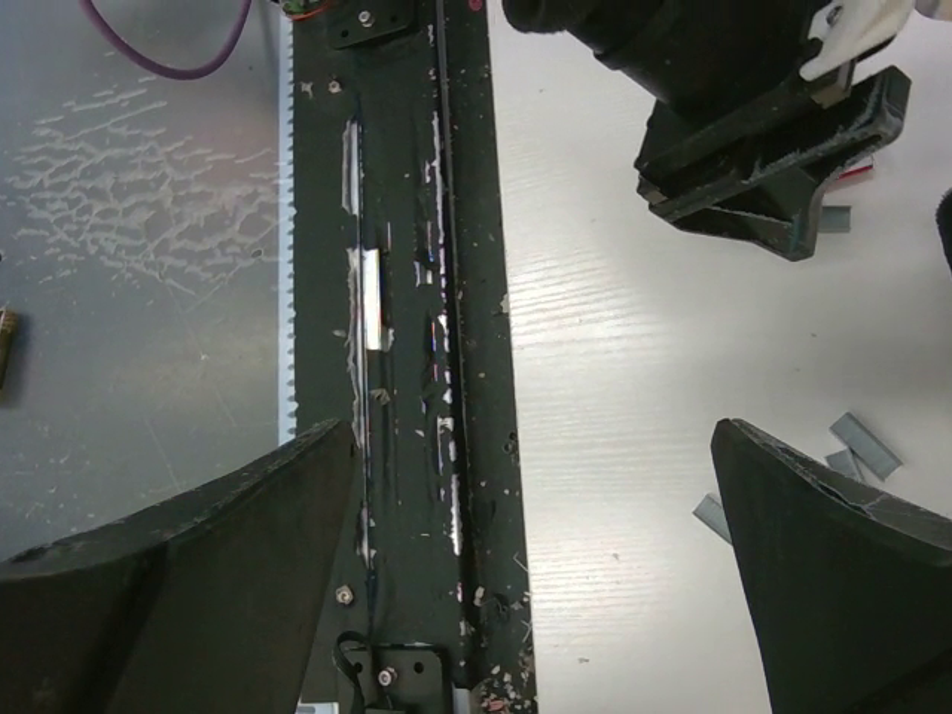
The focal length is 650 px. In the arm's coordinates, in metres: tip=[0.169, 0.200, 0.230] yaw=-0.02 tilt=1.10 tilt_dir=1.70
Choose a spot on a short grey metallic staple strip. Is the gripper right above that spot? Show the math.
Short grey metallic staple strip: at (850, 430)
Going straight down, the gripper lands at: (645, 462)
Error right in the picture ≈ 0.107 m
Error up in the picture ≈ 0.015 m
Picture right, in the arm's axes = (cos(yaw), sin(yaw)) = (cos(-0.02), sin(-0.02)) = (1.000, -0.020)
Picture up, in the arm's axes = (-sin(yaw), cos(yaw)) = (0.020, 1.000)
Move = error right · picture right + error up · picture up = 0.107 · (1.000, -0.020) + 0.015 · (0.020, 1.000) = (0.107, 0.013) m
New position = tip + move = (0.169, 0.200) + (0.107, 0.013) = (0.276, 0.213) m
Distance to move = √(0.107² + 0.013²) = 0.108 m
Lined up (within 0.02 m)? 0.108 ≥ 0.02, so no
